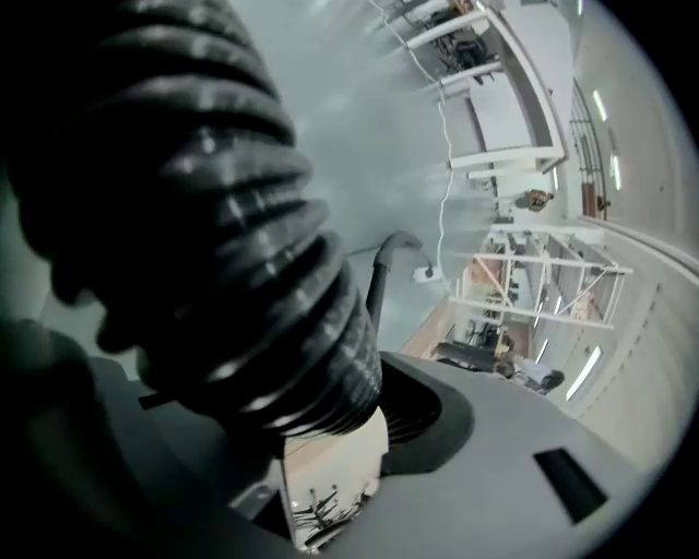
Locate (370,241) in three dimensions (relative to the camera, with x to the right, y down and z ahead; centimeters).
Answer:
(7.0, -9.1, 47.6)

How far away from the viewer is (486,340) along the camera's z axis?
308.7 cm

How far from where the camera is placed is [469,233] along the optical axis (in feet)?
4.150

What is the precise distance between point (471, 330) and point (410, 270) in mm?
4255

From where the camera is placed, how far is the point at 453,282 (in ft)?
3.382

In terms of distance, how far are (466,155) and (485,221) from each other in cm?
116.5

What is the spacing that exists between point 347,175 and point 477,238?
6.308ft

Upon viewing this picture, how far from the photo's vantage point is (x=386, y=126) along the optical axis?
47.9cm

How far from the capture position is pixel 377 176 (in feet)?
1.542

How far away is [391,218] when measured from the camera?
0.526 m

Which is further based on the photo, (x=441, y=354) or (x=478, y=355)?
(x=441, y=354)

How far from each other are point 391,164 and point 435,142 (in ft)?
1.868

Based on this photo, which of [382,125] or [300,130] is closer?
[300,130]

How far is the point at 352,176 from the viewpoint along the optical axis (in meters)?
0.412

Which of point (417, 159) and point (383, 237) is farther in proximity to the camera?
point (417, 159)

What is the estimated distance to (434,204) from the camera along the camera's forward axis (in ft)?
2.389

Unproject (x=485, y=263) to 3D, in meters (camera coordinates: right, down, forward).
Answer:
(1.575, -0.103, 1.557)

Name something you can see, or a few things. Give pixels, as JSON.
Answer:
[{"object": "hose", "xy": [218, 239]}]
